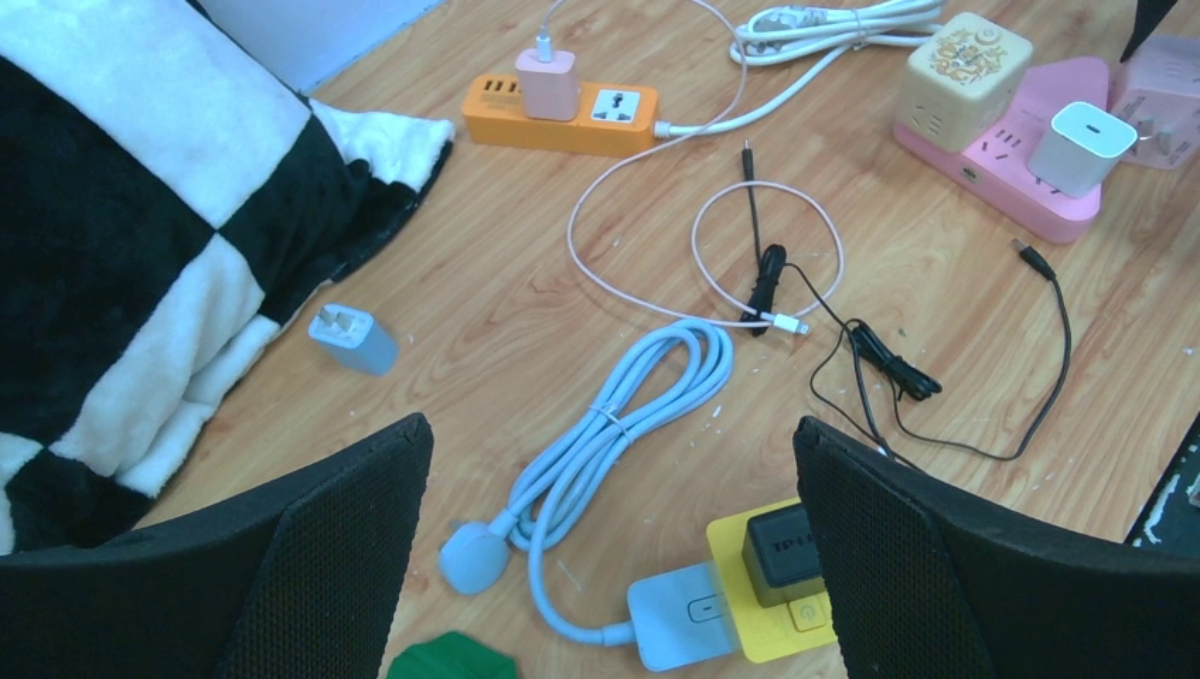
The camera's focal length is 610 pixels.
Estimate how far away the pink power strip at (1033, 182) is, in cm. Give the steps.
Physical size ≈ 9.7 cm
Edge pixels: (1006, 113), (1058, 243)
Apparent size = √((1058 - 1006)² + (243 - 113)²) = 140 px
Depth = focal length × physical size / apparent size = 610 × 9.7 / 140 = 42.3 cm
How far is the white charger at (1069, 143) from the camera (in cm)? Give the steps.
Physical size ≈ 4.2 cm
Edge pixels: (1046, 130), (1111, 167)
Apparent size = √((1111 - 1046)² + (167 - 130)²) = 75 px
Depth = focal length × physical size / apparent size = 610 × 4.2 / 75 = 34.2 cm
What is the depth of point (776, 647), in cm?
24.3
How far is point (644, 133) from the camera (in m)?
0.470
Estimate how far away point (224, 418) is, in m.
0.419
